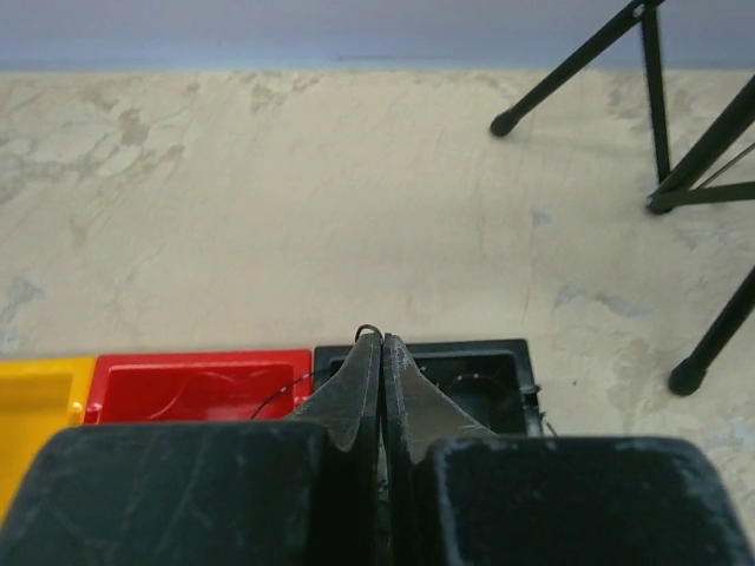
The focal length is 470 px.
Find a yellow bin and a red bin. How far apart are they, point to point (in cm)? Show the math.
Yellow bin: at (43, 392), depth ≈ 27.6 cm
Red bin: at (197, 386), depth ≈ 26.4 cm
Difference across the image ≈ 9.9 cm
Depth difference = 27.6 - 26.4 = 1.2 cm
Distance = √(difference across the image² + depth difference²) = √(9.9² + 1.2²) = 10.0 cm
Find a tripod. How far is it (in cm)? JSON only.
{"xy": [673, 193], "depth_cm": 34.3}
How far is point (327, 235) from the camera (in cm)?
38.1
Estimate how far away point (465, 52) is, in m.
0.47
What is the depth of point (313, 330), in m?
0.35
